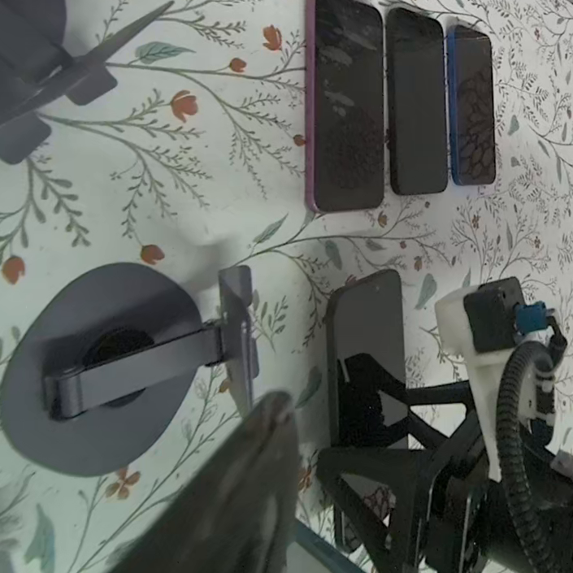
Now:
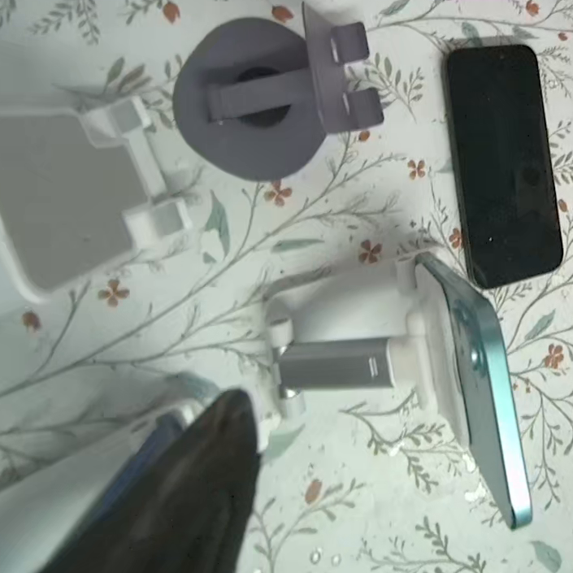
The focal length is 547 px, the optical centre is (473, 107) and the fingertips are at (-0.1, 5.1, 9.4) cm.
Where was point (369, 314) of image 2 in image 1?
out of view
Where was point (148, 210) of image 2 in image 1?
out of view
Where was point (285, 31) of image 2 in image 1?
[155, 276]
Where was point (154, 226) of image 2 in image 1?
out of view
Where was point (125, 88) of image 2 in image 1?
out of view
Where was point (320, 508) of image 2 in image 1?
out of view
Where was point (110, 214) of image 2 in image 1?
out of view
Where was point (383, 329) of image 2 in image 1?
out of view
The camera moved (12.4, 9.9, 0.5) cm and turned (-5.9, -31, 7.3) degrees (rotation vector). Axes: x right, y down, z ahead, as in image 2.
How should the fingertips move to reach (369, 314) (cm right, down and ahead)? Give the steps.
In image 1: out of view, so can't triangulate
Depth by eye ≈ 30.7 cm
Right of the camera ≈ -5.8 cm
Down from the camera ≈ 10.9 cm
Offset = (right, down, depth) - fingertips = (-5.8, 10.9, 30.7) - (-0.1, 5.1, 9.4) = (-5.7, 5.8, 21.3) cm
Would the fingertips close on that exact spot? no
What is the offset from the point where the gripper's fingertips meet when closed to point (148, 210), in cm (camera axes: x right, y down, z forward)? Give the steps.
In image 1: out of view, so can't triangulate
Depth by eye ≈ 26.4 cm
Right of the camera ≈ -15.6 cm
Down from the camera ≈ 4.7 cm
Offset = (right, down, depth) - fingertips = (-15.6, 4.7, 26.4) - (-0.1, 5.1, 9.4) = (-15.5, -0.4, 17.0) cm
Would the fingertips close on that exact spot? no
